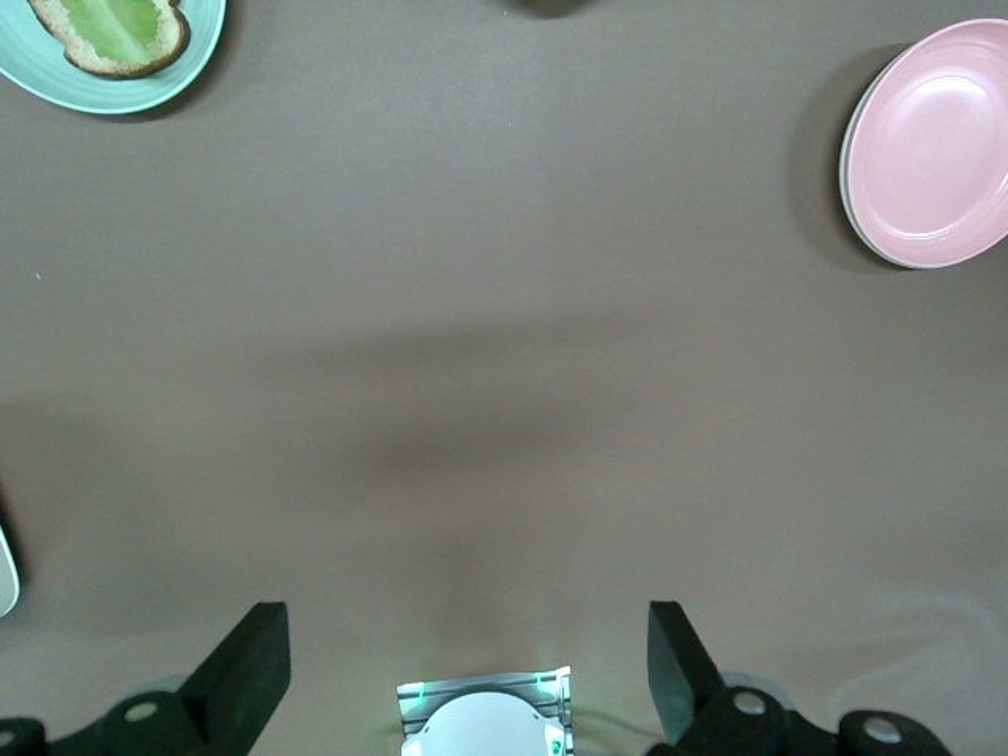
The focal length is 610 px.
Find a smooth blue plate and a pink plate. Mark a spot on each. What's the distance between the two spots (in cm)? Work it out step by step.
Smooth blue plate: pixel (33, 62), depth ≈ 45.6 cm
Pink plate: pixel (925, 142), depth ≈ 53.3 cm
Offset in the image plane ≈ 72.4 cm
Depth offset = 53.3 − 45.6 = 7.7 cm
Distance = √(offset in the image plane² + depth offset²) = √(72.4² + 7.7²) = 72.8 cm
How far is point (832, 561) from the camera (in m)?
0.67
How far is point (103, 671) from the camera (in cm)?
63.9
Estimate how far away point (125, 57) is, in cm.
42.8
